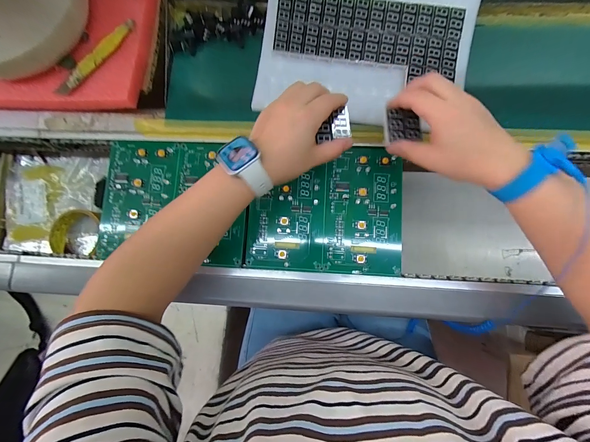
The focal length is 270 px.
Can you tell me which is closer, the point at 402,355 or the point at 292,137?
the point at 292,137

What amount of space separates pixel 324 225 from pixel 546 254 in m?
0.227

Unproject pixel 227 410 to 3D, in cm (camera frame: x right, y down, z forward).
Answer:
(-5.8, 16.3, 23.4)

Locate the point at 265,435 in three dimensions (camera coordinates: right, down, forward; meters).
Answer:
(-0.022, 0.159, 0.202)

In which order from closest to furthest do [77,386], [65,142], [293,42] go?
[77,386], [293,42], [65,142]

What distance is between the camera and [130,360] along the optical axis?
228 mm

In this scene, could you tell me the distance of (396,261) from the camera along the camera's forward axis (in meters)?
0.351

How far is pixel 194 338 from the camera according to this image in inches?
21.97

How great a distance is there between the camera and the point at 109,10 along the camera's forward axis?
0.382 metres

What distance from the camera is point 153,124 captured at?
1.250 ft

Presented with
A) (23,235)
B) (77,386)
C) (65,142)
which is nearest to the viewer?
(77,386)

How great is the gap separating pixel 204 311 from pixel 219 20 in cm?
51.2

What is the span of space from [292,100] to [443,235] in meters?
0.346

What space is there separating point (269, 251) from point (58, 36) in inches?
14.39

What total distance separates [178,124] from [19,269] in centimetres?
28.4

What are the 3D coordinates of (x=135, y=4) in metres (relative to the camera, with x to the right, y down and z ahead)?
(-0.221, -0.301, 0.378)

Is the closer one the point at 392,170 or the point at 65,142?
the point at 392,170

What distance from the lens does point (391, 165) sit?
1.199 feet

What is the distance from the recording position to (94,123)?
1.289 ft

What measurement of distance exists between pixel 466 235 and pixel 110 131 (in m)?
0.565

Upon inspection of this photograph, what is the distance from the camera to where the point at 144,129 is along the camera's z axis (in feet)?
1.244

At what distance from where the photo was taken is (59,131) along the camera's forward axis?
39.5cm

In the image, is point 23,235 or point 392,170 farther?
point 23,235
